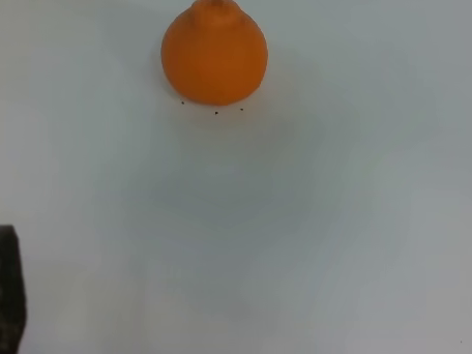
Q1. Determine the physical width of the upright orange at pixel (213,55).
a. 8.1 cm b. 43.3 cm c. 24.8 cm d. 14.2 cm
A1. a

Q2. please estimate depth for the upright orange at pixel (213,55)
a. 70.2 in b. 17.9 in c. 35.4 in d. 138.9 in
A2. b

